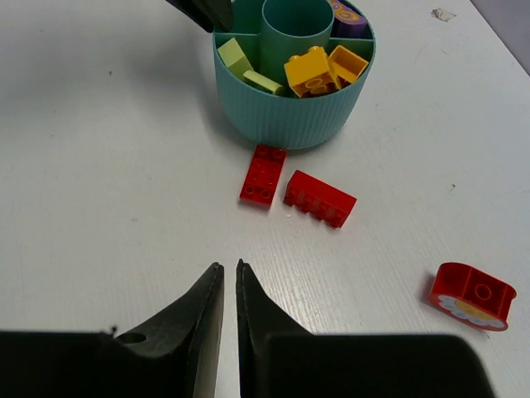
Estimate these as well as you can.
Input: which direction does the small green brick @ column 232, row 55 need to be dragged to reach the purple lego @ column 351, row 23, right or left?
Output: right
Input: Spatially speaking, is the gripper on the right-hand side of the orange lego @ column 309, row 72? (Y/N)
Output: N
